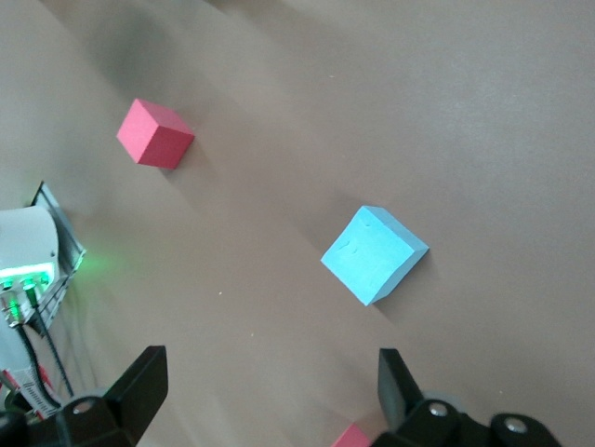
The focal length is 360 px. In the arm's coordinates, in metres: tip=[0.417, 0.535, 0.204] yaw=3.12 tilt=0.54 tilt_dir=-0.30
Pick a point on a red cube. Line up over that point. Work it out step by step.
Red cube: pixel (154, 134)
Where the gripper would land: (388, 293)
Error right in the picture: about -0.279 m
Error up in the picture: about 0.180 m
Picture right, in the arm's axes = (cos(yaw), sin(yaw)) = (cos(3.12), sin(3.12)) = (-1.000, 0.022)
Picture up, in the arm's axes = (-sin(yaw), cos(yaw)) = (-0.022, -1.000)
Move = error right * picture right + error up * picture up = -0.279 * (-1.000, 0.022) + 0.180 * (-0.022, -1.000) = (0.275, -0.186) m
Goal = tip + move = (0.417, 0.535) + (0.275, -0.186) = (0.692, 0.349) m
Distance to move = sqrt(0.275^2 + (-0.186)^2) = 0.332 m
Lined up to begin with (within 0.02 m)? 0.332 >= 0.02, so no
